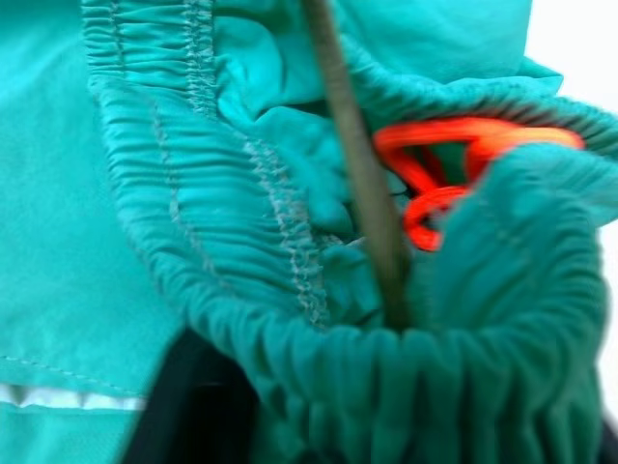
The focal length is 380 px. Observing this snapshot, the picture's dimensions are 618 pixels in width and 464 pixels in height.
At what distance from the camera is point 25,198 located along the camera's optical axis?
97 millimetres

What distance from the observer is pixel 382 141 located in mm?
85

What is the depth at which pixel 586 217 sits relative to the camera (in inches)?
2.51

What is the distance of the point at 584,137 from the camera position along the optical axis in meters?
0.080

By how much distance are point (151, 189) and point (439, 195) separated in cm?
6.3

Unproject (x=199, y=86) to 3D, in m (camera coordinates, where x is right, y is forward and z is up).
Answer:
(-0.027, 0.096, 0.037)

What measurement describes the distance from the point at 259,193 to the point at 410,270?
0.122ft

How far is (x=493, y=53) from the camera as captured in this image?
91mm

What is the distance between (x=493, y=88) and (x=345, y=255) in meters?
0.047

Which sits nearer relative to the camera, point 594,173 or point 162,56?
point 594,173

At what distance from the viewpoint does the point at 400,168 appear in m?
0.090

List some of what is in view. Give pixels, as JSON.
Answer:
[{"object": "wire hanger", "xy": [360, 184]}, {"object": "orange drawstring", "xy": [440, 173]}]

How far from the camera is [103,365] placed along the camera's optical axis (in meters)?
0.087

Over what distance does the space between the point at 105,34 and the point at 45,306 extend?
0.069 meters

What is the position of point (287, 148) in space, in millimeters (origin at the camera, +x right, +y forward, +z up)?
(-5, 95, 21)

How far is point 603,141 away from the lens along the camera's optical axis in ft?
0.263
